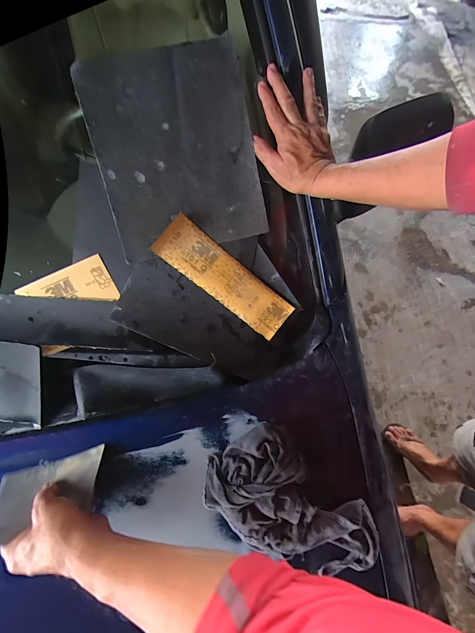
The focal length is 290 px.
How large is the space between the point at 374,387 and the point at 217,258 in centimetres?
158.6

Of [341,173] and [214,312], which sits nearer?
[341,173]

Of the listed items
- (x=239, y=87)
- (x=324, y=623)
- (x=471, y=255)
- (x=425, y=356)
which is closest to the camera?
(x=324, y=623)

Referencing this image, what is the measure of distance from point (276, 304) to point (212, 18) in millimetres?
534

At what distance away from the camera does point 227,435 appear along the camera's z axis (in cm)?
45.0

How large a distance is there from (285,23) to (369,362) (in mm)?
1673

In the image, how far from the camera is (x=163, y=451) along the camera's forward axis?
0.441 m

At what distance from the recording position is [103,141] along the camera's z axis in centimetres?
43.5

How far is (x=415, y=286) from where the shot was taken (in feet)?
6.679

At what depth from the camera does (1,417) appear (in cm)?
48.4

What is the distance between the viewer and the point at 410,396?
5.602ft

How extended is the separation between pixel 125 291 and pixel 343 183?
0.360 metres

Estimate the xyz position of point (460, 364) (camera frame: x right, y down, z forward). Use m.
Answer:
(1.364, 0.295, 1.801)

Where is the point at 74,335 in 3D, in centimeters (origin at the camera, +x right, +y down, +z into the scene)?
(-26.0, 3.1, 47.1)

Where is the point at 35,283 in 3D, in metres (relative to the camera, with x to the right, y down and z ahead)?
(-0.321, -0.053, 0.468)

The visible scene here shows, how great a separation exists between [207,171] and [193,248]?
0.386 feet

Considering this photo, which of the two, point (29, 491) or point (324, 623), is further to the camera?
point (29, 491)

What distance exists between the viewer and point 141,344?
1.571ft

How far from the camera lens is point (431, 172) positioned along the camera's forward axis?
1.020 feet

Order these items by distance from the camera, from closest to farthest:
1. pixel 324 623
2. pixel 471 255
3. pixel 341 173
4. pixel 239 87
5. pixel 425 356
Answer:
1. pixel 324 623
2. pixel 341 173
3. pixel 239 87
4. pixel 425 356
5. pixel 471 255

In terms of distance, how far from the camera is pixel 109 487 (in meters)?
0.429

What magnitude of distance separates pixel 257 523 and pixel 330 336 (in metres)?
0.302

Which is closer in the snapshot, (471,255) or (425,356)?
(425,356)
